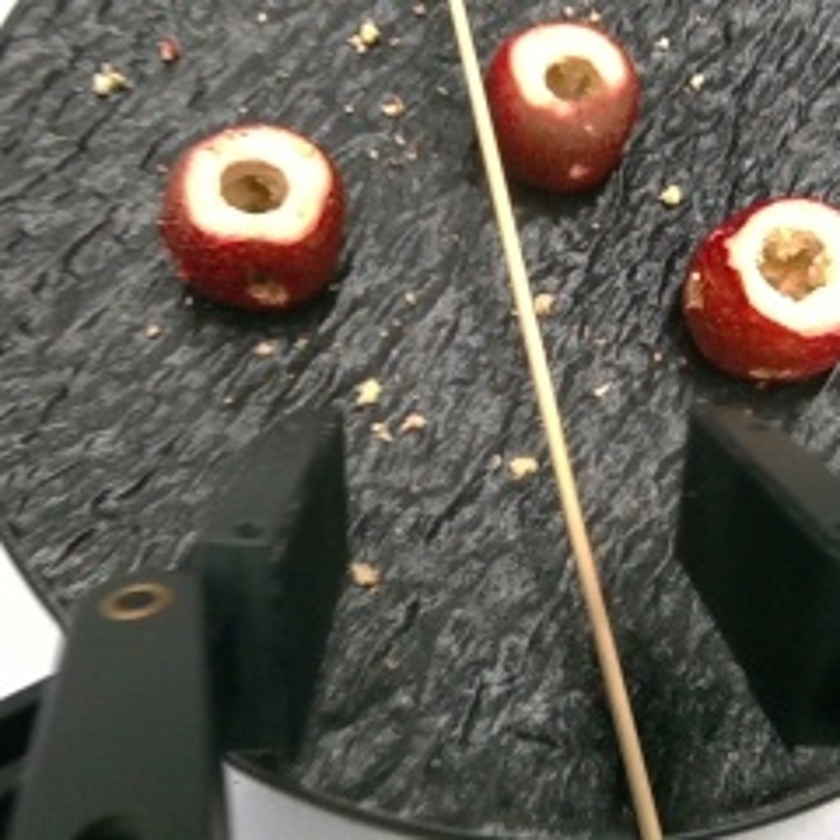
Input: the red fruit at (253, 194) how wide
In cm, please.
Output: Approximately 2.8 centimetres.
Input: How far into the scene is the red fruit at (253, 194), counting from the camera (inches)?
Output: Approximately 5.1 inches.
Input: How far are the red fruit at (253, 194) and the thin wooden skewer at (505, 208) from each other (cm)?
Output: Approximately 4.5 centimetres.
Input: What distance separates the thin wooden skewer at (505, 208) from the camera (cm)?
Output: Approximately 13.9 centimetres.
